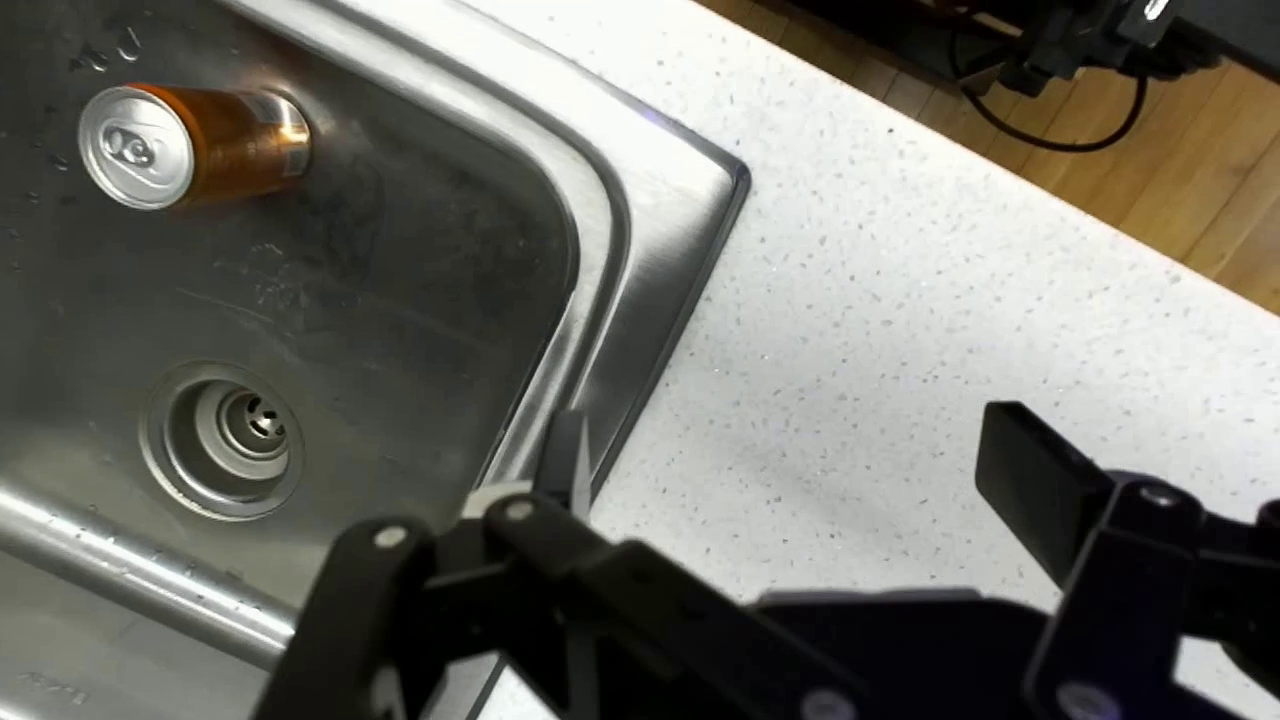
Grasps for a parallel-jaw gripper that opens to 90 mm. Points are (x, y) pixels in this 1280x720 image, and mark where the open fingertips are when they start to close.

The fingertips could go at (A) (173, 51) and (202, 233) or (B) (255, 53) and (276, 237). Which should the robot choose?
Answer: A

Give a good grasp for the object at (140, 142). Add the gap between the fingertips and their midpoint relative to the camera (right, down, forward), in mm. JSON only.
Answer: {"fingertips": [[159, 63], [200, 223]], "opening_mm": 76, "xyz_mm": [-228, -101, 358]}

